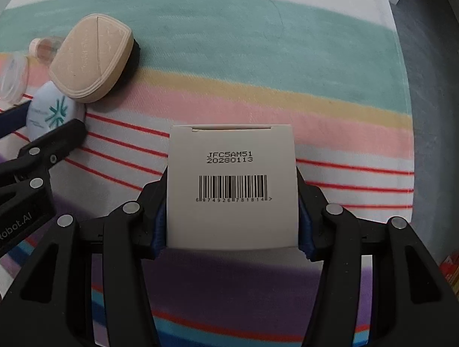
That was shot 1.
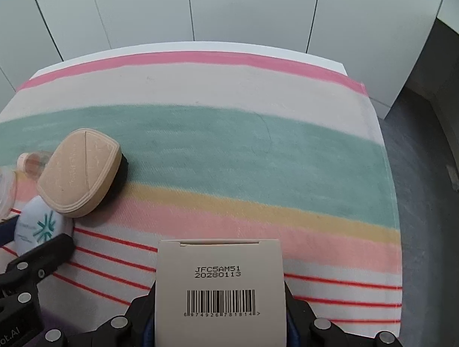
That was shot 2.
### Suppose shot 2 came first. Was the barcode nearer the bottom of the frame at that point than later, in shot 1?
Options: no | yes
yes

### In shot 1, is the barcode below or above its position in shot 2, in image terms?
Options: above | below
above

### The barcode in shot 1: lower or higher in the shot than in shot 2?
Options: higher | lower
higher

